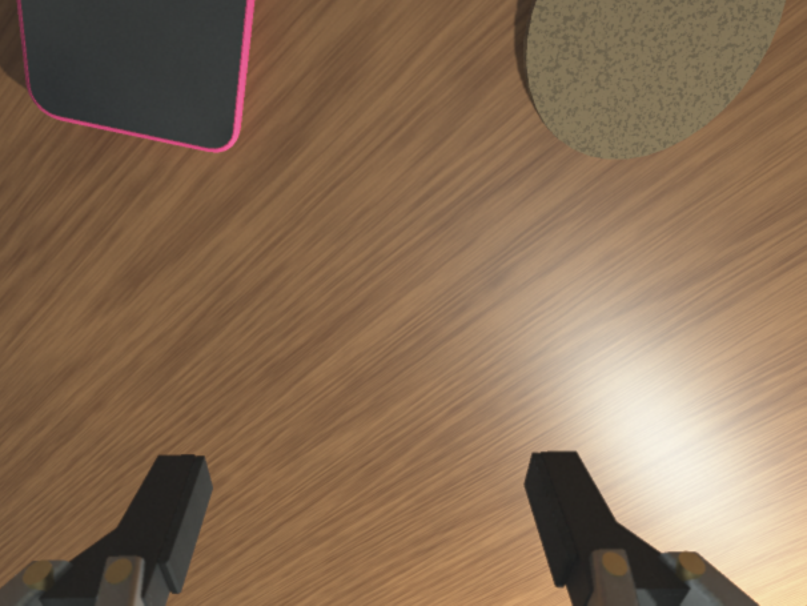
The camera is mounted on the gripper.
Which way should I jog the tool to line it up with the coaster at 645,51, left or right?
right
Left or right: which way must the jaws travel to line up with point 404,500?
right
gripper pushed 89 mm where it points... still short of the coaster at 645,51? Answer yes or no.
yes
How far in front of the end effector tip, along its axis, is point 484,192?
13.4 cm
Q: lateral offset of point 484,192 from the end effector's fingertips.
right 5.3 cm
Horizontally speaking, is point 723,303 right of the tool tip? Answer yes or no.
yes
